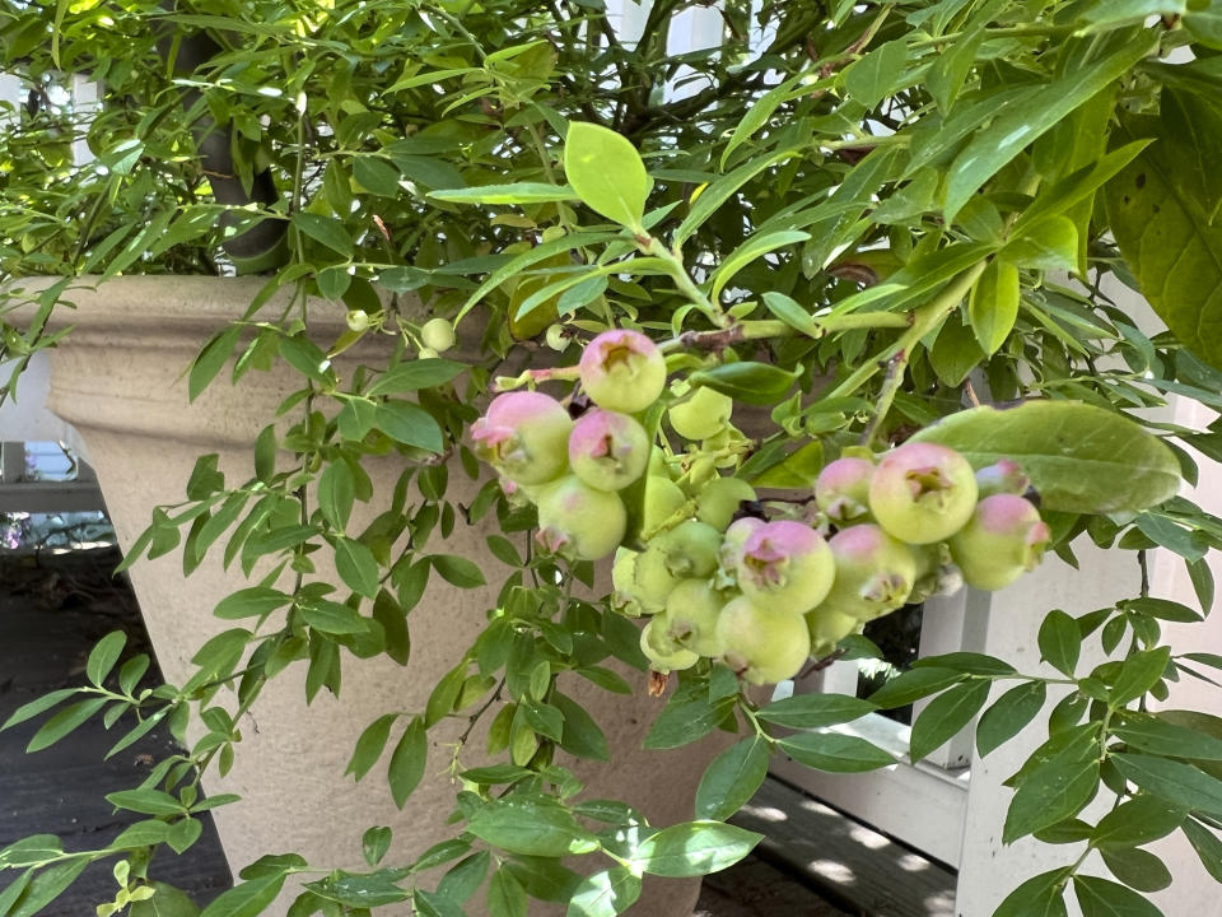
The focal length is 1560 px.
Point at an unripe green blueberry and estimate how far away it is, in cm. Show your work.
Pixel: (786, 566)
Edges: (741, 554), (831, 578)
Size in the image = sqrt((831 - 741)**2 + (578 - 554)**2) = 93 px
Physical size ~ 1.1 cm
Distance from the camera = focal length * physical size / size in the image = 1560 * 1.1 / 93 = 18.5 cm
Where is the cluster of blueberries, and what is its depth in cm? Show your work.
Pixel: (726, 524)
Edges: (481, 457), (1026, 569)
Size in the image = sqrt((1026 - 481)**2 + (569 - 457)**2) = 556 px
Physical size ~ 6.8 cm
Distance from the camera = focal length * physical size / size in the image = 1560 * 6.8 / 556 = 19.1 cm
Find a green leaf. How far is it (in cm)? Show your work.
Pixel: (1068, 452)
Edges: (923, 429), (1178, 480)
Size in the image = sqrt((1178 - 923)**2 + (480 - 429)**2) = 260 px
Physical size ~ 3.3 cm
Distance from the camera = focal length * physical size / size in the image = 1560 * 3.3 / 260 = 19.8 cm
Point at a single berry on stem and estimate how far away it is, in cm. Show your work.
Pixel: (922, 492)
Edges: (870, 499), (975, 485)
Size in the image = sqrt((975 - 870)**2 + (499 - 485)**2) = 106 px
Physical size ~ 1.2 cm
Distance from the camera = focal length * physical size / size in the image = 1560 * 1.2 / 106 = 17.7 cm
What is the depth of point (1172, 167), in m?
0.23
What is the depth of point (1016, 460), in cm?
19.8
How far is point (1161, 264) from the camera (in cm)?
23.3
